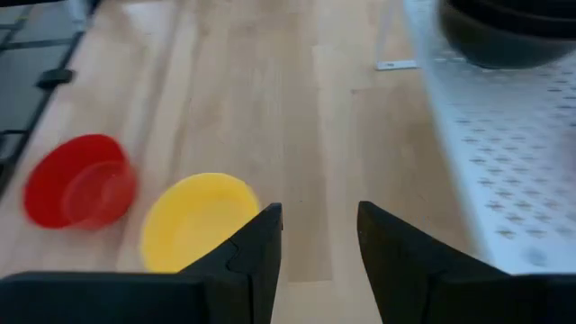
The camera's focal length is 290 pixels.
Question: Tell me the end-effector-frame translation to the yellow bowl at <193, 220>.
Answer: Left by 118 mm, down by 119 mm, forward by 188 mm

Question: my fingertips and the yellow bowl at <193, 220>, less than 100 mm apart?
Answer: No

